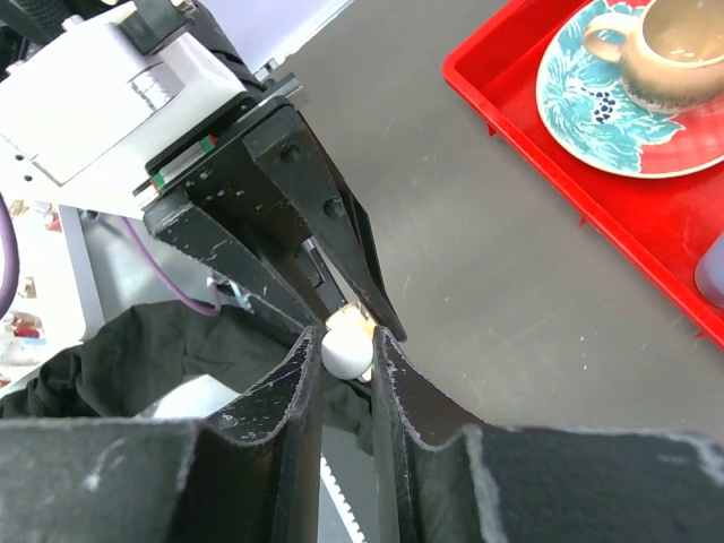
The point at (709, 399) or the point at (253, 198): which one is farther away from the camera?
The point at (709, 399)
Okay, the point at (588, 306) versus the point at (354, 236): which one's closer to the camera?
The point at (354, 236)
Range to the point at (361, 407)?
46.3 cm
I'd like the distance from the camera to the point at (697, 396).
39.9 cm
